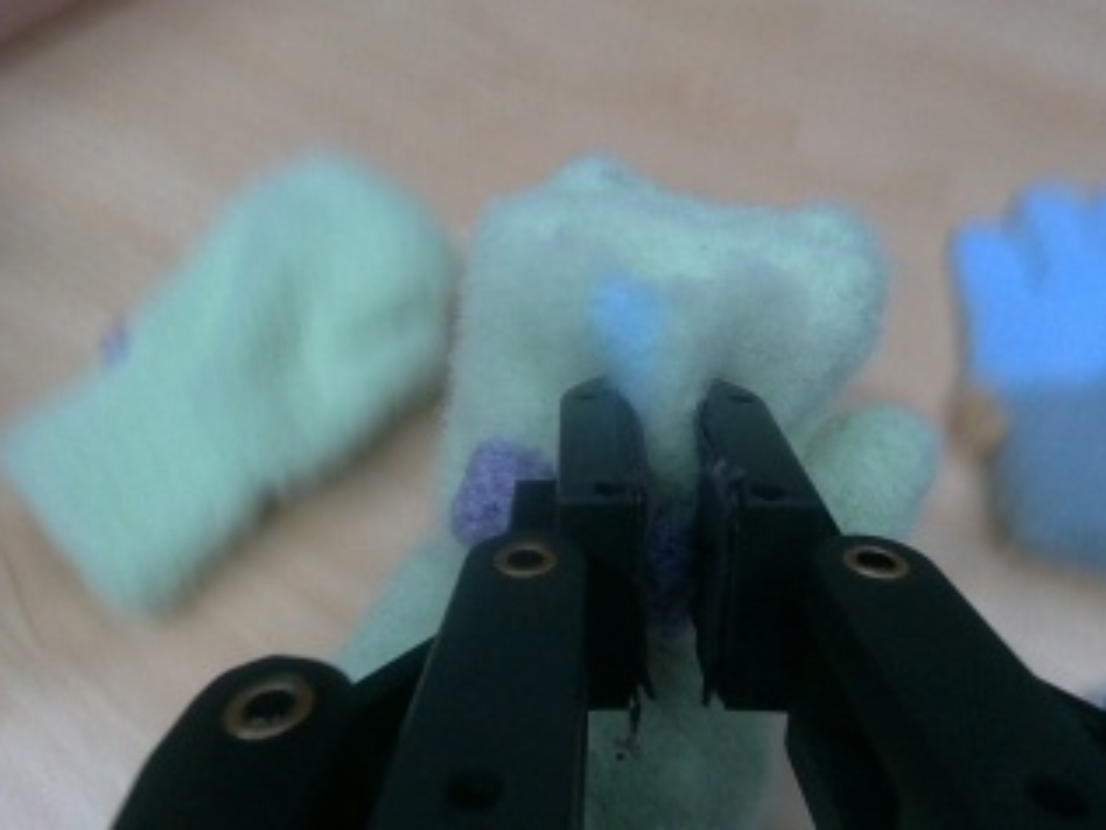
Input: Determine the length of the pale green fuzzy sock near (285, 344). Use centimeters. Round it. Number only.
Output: 11
